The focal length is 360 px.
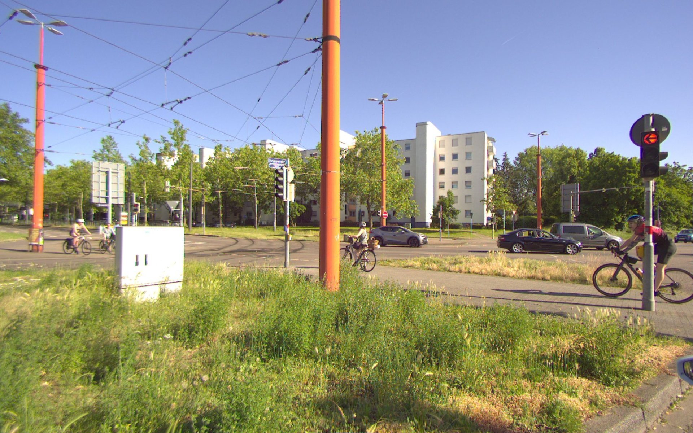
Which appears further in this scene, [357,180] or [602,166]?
[602,166]

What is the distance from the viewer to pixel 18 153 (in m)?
59.0

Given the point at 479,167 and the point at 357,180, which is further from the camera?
the point at 479,167

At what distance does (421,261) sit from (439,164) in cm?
6329

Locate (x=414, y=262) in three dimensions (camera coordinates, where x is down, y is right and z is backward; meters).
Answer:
(1.52, 2.41, -13.04)

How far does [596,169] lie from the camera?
59.5 m

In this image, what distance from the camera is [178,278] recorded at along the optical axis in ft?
28.8

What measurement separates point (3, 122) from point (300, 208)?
50.2 metres

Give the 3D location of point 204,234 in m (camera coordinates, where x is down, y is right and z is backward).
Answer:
(1.56, -15.81, -38.88)

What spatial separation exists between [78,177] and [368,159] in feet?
167

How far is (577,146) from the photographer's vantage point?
7611cm

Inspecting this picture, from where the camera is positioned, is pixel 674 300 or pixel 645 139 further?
pixel 674 300

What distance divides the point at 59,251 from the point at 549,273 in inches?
894

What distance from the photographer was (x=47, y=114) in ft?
62.5

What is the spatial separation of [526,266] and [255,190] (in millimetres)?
60438

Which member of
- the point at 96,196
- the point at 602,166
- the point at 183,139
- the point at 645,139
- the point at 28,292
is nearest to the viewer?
the point at 645,139

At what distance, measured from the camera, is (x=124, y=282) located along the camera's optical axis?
21.2 feet

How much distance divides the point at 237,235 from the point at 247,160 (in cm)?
1983

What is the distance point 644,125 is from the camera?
21.7ft

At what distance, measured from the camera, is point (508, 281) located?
927cm

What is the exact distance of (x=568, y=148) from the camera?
76126mm

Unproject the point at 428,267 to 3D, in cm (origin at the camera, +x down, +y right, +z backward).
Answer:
(160, 276, -1230)

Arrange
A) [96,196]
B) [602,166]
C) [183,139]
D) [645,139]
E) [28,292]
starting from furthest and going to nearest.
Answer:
[602,166]
[183,139]
[96,196]
[28,292]
[645,139]
